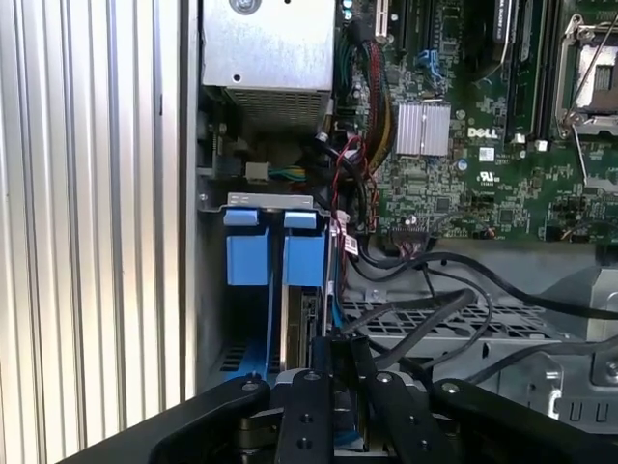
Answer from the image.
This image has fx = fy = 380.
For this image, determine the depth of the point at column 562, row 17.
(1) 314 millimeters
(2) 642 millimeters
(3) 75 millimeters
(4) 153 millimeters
(1)
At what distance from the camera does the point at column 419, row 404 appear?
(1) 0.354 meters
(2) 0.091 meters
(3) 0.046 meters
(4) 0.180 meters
(2)
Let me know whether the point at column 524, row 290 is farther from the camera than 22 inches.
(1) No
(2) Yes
(1)
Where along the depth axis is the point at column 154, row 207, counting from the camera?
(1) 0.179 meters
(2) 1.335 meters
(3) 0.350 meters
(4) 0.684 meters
(3)
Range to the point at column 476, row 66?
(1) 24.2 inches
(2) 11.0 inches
(2)
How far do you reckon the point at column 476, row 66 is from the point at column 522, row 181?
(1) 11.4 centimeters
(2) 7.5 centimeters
(1)
